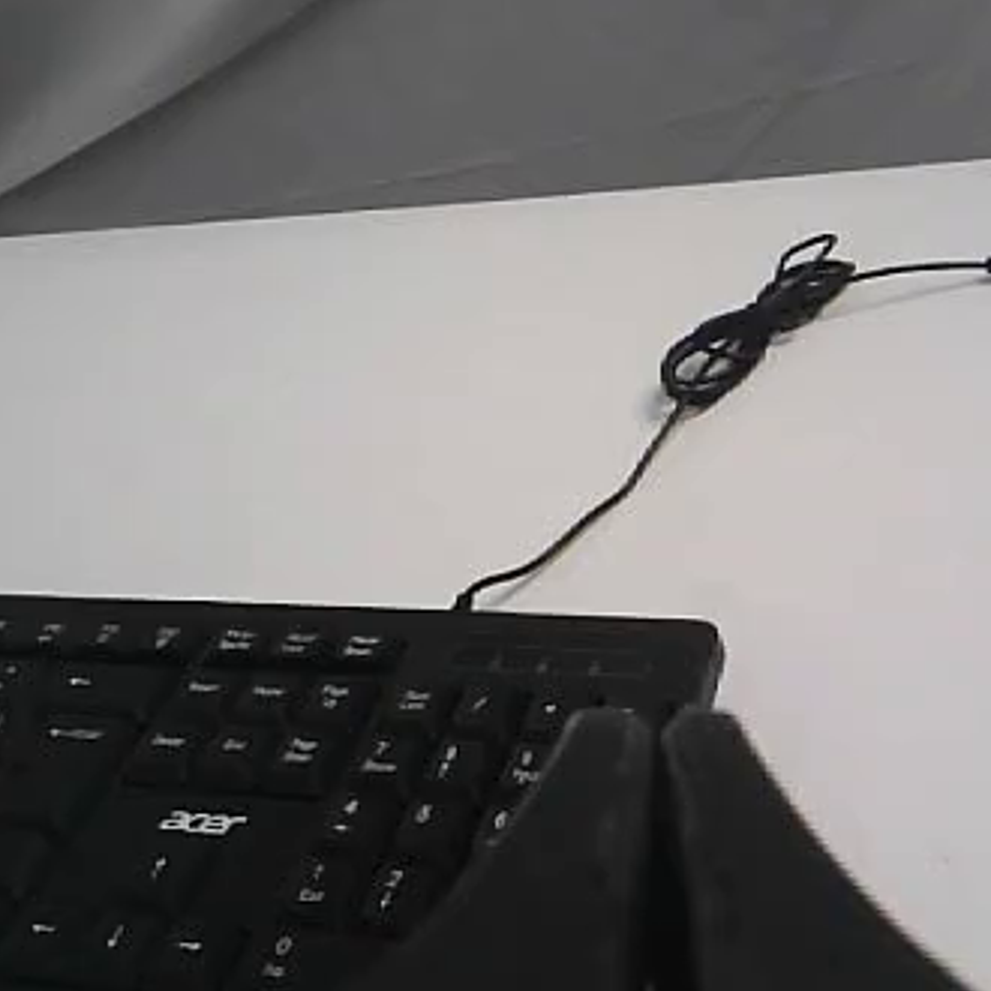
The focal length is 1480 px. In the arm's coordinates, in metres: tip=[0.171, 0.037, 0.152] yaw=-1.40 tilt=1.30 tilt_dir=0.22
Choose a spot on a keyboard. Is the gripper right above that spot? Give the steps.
Keyboard: pixel (130, 794)
Spot straight below the gripper: below the image
Offset right in the image: about -0.153 m
Offset up in the image: about 0.177 m
Image right, in the arm's axes = (cos(yaw), sin(yaw)) = (cos(-1.40), sin(-1.40)) = (0.170, -0.985)
Image up, in the arm's axes = (-sin(yaw), cos(yaw)) = (0.985, 0.170)
Move = offset right * image right + offset up * image up = -0.153 * (0.170, -0.985) + 0.177 * (0.985, 0.170) = (0.148, 0.181) m
Goal = tip + move = (0.171, 0.037) + (0.148, 0.181) = (0.319, 0.218) m
Distance to move = sqrt(0.148^2 + 0.181^2) = 0.234 m
Lined up (within 0.02 m)? 0.234 >= 0.02, so no
